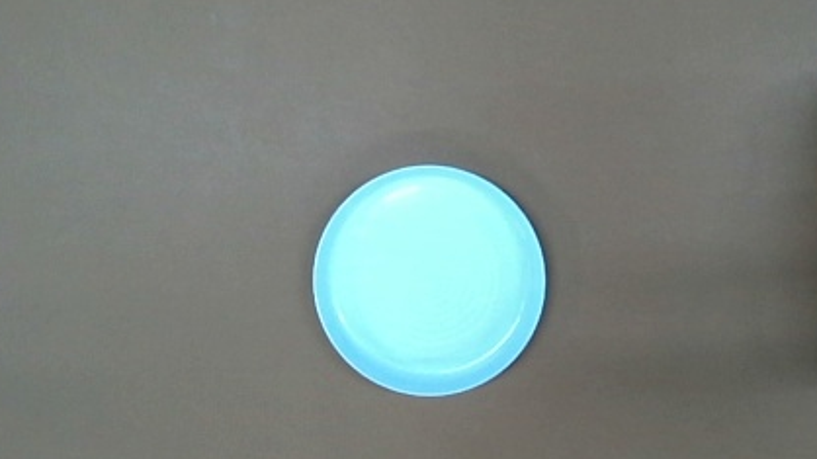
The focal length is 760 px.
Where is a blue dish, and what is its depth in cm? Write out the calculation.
Pixel: (429, 280)
Edge pixels: (313, 280), (546, 280)
Span in the image = 546 - 313 = 233 px
Physical span ~ 18.7 cm
Depth = focal length * physical span / span in the image = 760 * 18.7 / 233 = 61.0 cm
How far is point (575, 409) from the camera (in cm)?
62.6
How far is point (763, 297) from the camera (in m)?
0.62
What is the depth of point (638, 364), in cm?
62.3
